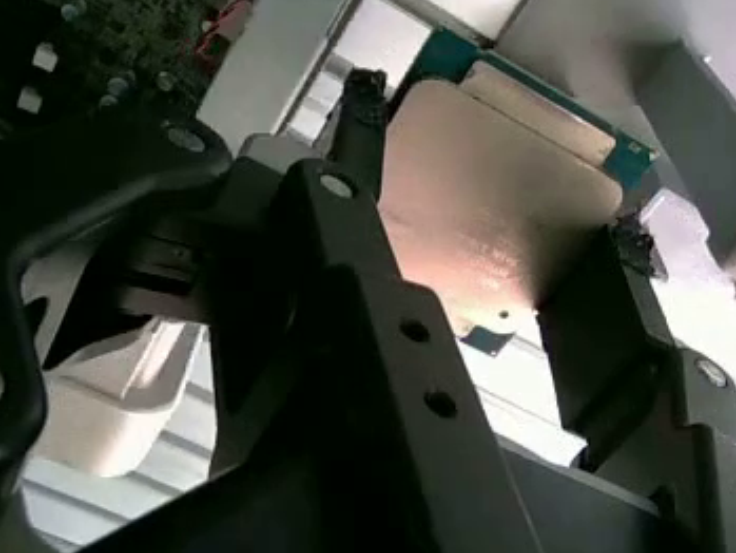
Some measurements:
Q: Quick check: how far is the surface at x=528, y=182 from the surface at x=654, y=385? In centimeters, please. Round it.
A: 4
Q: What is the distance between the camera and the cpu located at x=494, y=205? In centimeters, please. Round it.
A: 14
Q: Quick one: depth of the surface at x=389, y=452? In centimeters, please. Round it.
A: 7
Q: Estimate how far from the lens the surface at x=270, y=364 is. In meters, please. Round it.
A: 0.10
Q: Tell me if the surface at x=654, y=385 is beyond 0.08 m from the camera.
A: yes
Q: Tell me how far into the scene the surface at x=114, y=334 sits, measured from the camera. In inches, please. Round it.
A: 4
